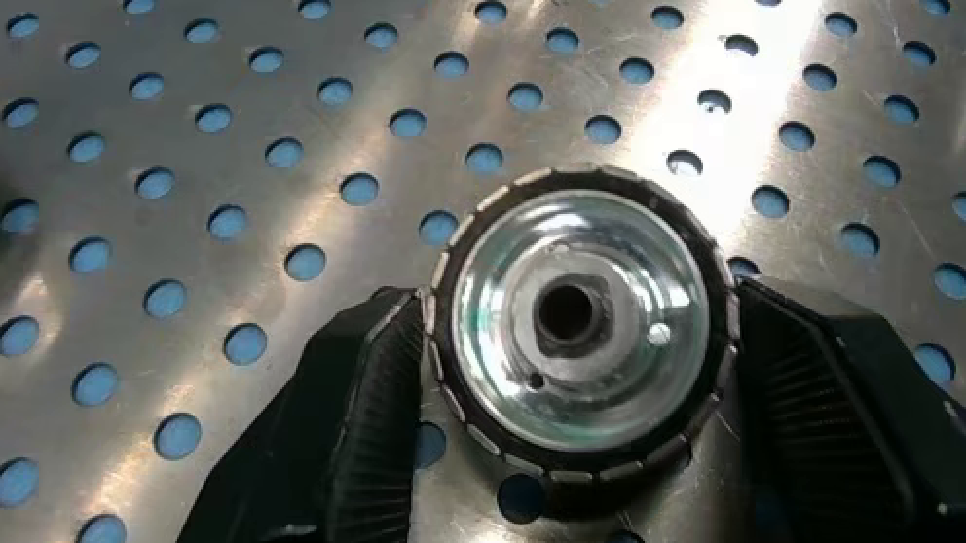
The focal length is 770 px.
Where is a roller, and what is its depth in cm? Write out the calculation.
Pixel: (583, 322)
Opposite edges: (496, 456), (667, 194)
Apparent span = sqrt((667 - 496)^2 + (456 - 194)^2) = 313 px
Actual span ≈ 4.2 cm
Depth = focal length * actual span / apparent span = 770 * 4.2 / 313 = 10.3 cm
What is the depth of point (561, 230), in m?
0.11
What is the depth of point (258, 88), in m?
0.14
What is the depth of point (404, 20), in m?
0.14
